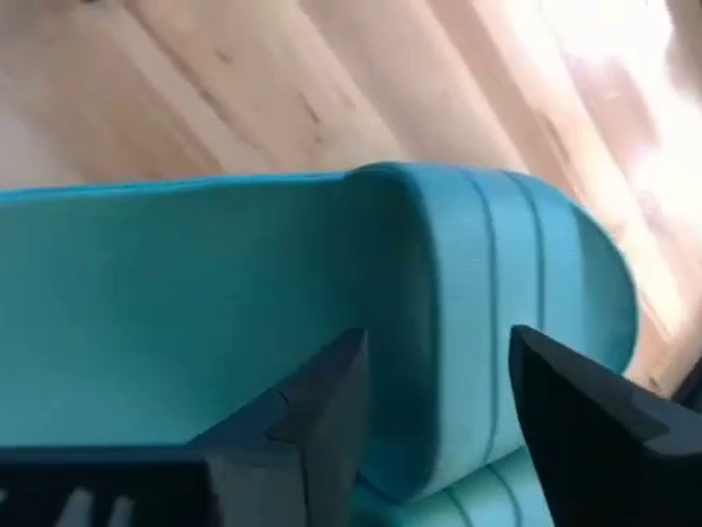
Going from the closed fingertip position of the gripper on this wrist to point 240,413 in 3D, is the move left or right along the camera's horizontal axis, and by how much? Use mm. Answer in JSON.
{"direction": "left", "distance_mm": 37}

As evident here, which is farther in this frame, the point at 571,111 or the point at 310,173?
the point at 571,111

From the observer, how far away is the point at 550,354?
8.5 centimetres

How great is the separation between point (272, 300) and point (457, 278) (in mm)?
60

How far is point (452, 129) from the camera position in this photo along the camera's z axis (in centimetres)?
19.9

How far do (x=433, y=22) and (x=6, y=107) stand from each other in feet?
0.48

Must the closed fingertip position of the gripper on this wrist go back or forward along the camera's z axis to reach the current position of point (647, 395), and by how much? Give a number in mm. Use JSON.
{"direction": "back", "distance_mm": 39}

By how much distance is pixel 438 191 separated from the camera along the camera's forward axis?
0.401 ft

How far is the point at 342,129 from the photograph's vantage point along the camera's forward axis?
0.18 meters

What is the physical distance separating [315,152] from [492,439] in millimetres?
116

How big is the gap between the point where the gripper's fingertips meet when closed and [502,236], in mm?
39

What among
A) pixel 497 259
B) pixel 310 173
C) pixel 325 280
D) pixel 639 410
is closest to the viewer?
pixel 639 410

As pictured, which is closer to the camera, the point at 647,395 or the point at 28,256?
the point at 647,395

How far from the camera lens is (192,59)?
0.526 ft

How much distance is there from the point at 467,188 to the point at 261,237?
0.06 meters

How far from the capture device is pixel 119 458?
0.120 feet

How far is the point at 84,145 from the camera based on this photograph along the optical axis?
153 mm

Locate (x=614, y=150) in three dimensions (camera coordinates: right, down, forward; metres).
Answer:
(0.136, -0.058, 0.231)

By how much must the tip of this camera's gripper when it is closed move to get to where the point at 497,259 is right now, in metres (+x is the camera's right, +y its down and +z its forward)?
(0.018, -0.020, 0.019)

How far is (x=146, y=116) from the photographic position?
15.8cm

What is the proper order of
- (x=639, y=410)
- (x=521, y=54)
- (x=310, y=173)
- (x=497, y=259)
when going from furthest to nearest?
1. (x=521, y=54)
2. (x=310, y=173)
3. (x=497, y=259)
4. (x=639, y=410)

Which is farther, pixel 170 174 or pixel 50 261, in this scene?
pixel 170 174

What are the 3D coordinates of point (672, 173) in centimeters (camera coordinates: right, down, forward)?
(17.9, -5.0, 24.6)

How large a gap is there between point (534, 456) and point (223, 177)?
0.12m

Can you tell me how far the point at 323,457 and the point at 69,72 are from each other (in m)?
0.14

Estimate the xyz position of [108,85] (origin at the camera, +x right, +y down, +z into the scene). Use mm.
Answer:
(-74, -55, 154)

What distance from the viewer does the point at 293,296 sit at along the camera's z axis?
5.87 inches
